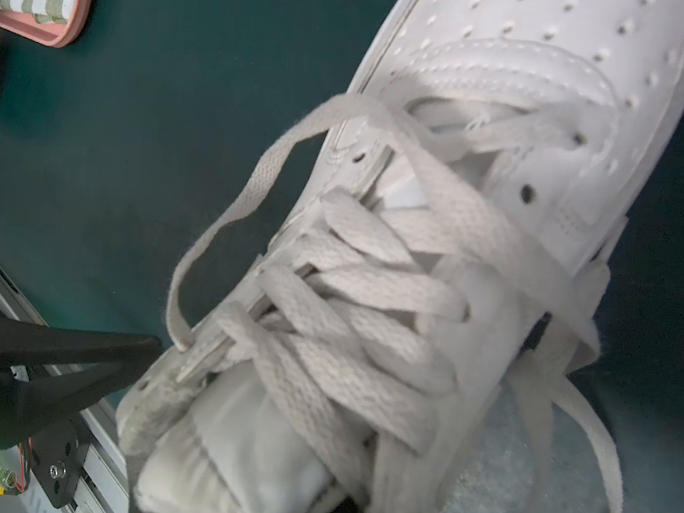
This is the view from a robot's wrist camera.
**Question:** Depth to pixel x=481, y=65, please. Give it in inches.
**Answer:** Looks like 4.7 in.

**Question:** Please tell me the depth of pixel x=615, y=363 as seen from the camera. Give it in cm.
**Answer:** That's 15.4 cm.

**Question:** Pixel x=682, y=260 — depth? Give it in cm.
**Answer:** 14.9 cm, roughly.

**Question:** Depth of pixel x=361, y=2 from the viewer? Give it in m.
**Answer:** 0.191 m, roughly.

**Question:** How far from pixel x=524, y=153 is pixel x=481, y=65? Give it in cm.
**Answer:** About 2.7 cm apart.

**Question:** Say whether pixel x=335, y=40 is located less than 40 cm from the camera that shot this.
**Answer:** yep

